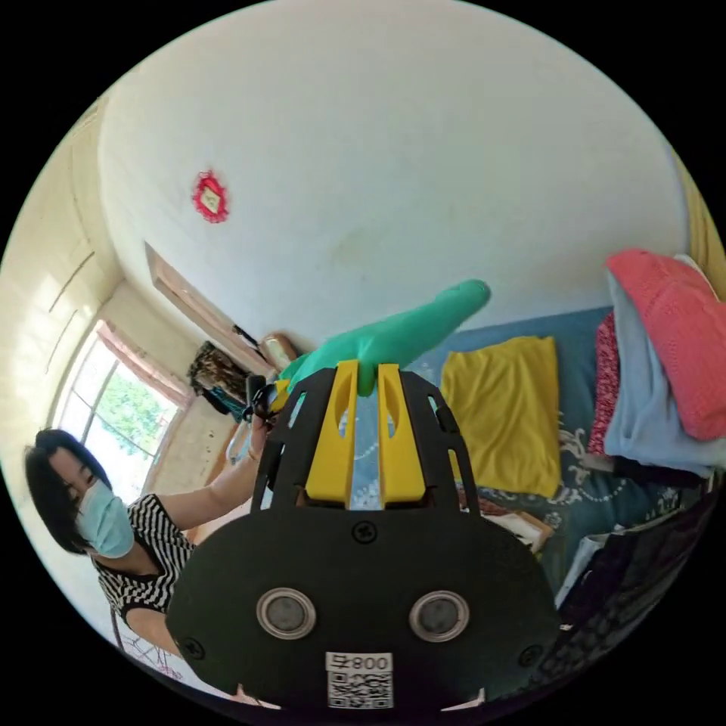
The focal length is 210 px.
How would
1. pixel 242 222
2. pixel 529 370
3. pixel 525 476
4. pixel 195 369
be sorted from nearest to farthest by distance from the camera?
pixel 525 476
pixel 529 370
pixel 242 222
pixel 195 369

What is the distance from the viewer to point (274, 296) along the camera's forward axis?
100.6cm

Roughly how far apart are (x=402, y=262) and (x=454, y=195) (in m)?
0.26

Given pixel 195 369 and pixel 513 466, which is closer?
pixel 513 466

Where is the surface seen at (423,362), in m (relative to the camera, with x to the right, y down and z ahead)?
(0.220, -0.022, 0.787)

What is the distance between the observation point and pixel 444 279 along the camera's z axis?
60.4cm

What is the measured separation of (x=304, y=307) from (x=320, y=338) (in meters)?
0.23

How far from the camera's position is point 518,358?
497mm

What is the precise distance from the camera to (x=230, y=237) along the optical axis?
733 mm

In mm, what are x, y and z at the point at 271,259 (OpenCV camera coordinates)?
(-409, -466, 790)

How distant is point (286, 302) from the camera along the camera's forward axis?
1.01 meters

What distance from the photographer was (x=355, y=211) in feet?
1.70

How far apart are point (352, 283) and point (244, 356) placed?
6.995ft

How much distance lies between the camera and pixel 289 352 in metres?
1.34

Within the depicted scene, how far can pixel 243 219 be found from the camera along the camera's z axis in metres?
0.64

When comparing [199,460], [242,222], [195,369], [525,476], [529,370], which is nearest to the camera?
[525,476]

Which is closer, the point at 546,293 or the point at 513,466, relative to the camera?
the point at 513,466

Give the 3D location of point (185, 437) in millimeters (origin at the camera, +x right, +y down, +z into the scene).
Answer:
(-2766, 1059, 2442)

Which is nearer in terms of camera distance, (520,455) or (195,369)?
(520,455)

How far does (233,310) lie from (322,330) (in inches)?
30.60

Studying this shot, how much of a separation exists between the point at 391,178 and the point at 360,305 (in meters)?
0.50

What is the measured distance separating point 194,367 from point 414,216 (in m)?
2.83

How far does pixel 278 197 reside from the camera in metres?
0.53
